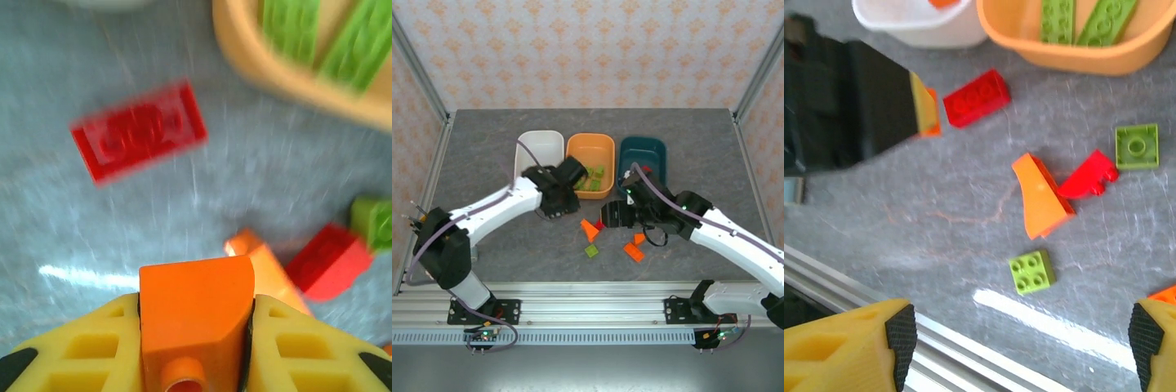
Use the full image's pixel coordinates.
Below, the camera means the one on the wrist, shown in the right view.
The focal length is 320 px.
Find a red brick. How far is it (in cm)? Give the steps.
Location: (978, 98)
Edges: (946, 113), (1006, 84)
Apparent size = sqrt((1006 - 946)^2 + (113 - 84)^2) = 67 px
Physical size: about 6.7 cm
Distance from the camera = focal length * physical size / apparent size = 320 * 6.7 / 67 = 32.0 cm
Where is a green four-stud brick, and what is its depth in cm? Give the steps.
Location: (1031, 273)
Edges: (1013, 278), (1052, 266)
Apparent size = sqrt((1052 - 1013)^2 + (278 - 266)^2) = 41 px
Physical size: about 3.6 cm
Distance from the camera = focal length * physical size / apparent size = 320 * 3.6 / 41 = 28.1 cm
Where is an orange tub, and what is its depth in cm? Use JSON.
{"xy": [1083, 50], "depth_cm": 22.6}
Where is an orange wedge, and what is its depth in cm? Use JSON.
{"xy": [1042, 196], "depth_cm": 26.7}
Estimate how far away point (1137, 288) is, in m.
0.261
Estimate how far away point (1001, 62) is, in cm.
32.9
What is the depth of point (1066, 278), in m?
0.285
